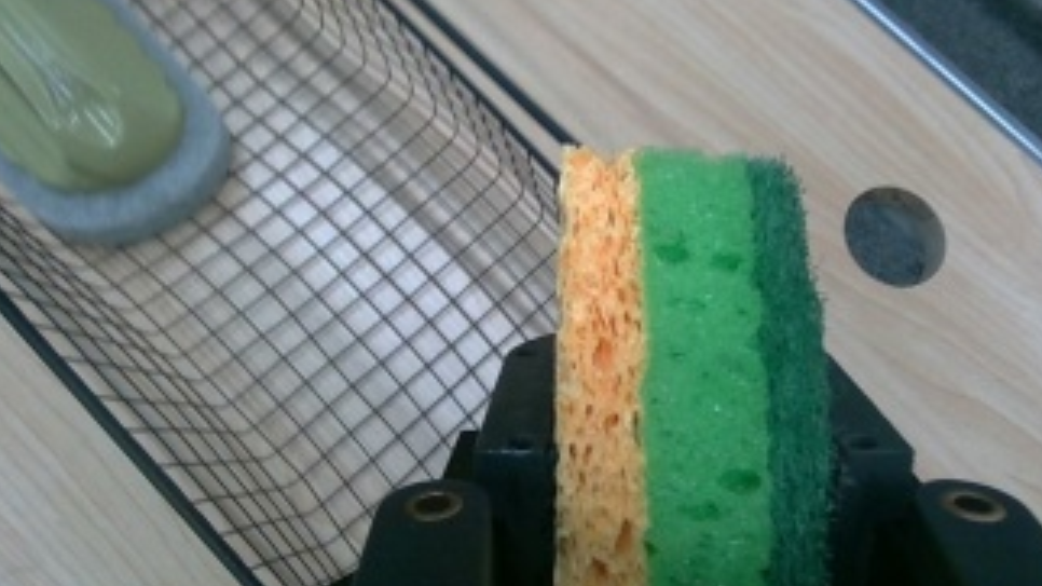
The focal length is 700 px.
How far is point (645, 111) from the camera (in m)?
0.317
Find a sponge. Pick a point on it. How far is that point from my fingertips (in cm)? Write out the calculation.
Where the fingertips would meet: at (659, 400), depth ≈ 11.2 cm
Sponge: at (694, 390), depth ≈ 7.2 cm
Ahead = object depth - fingertip depth = 7.2 - 11.2 = -4.0 cm
Right of the fingertips ≈ 0.0 cm
Down from the fingertips ≈ -0.4 cm
Straight-line distance = √(ahead² + right² + down²) = √((-4.0)² + 0.0² + (-0.4)²) = 4.0 cm
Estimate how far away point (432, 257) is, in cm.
29.0
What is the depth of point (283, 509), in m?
0.260
